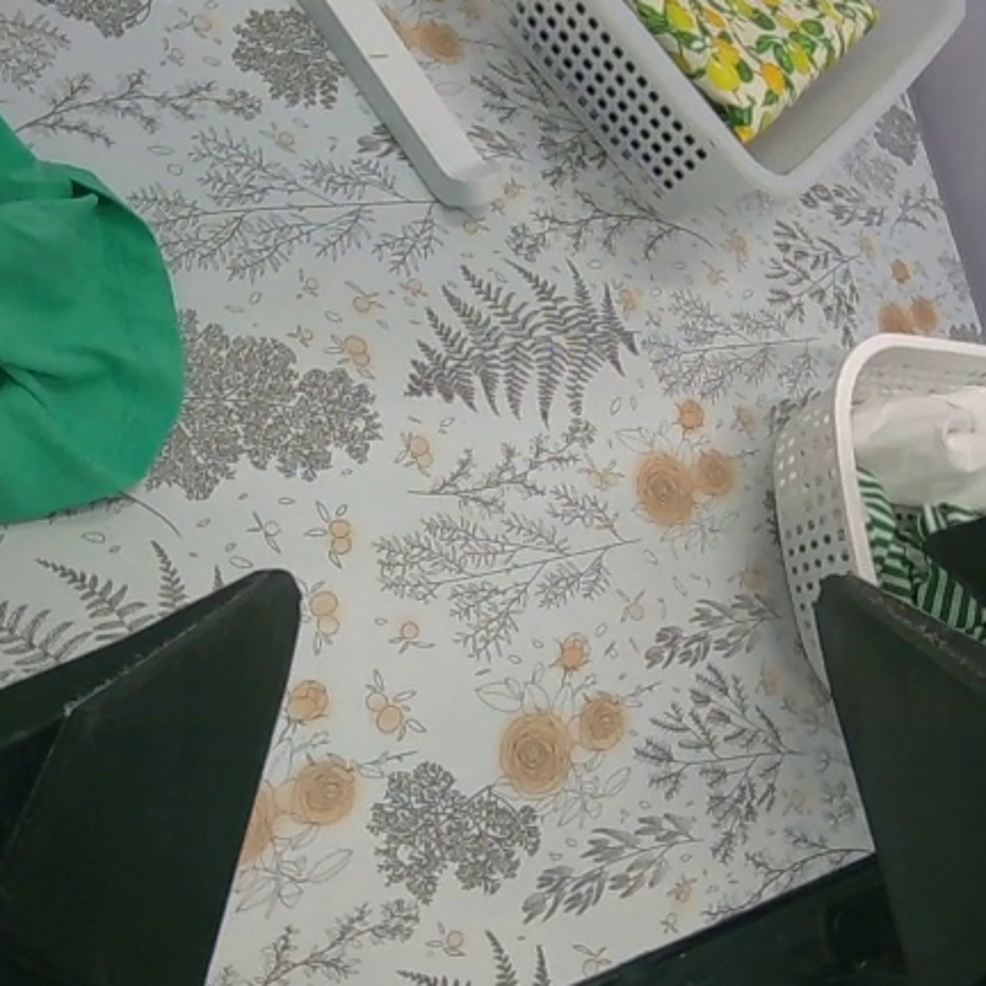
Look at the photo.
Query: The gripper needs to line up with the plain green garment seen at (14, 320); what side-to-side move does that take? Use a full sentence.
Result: Laterally, the plain green garment seen at (14, 320) lies away from the gripper tips by 215 mm left.
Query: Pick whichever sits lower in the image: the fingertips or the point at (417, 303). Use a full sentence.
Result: The fingertips are lower in the image.
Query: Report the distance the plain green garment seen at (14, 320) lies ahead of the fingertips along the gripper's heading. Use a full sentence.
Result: Along the gripper's pointing direction, the plain green garment seen at (14, 320) lies ahead of the fingertips by 189 mm.
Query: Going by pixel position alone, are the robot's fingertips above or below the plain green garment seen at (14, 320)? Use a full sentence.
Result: In the photo, the robot's fingertips are below the plain green garment seen at (14, 320).
